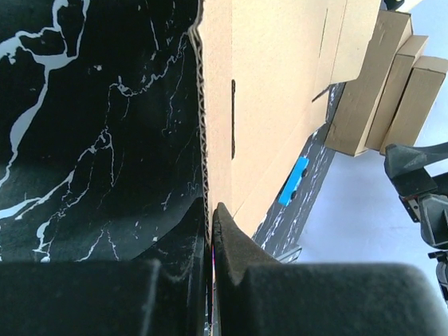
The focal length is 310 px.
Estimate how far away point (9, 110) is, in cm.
13.3
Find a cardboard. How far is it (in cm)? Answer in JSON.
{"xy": [406, 57], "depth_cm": 53.8}
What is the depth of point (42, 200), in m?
0.162
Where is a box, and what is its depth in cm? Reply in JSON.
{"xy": [353, 117], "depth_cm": 58.9}
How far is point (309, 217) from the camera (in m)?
0.826
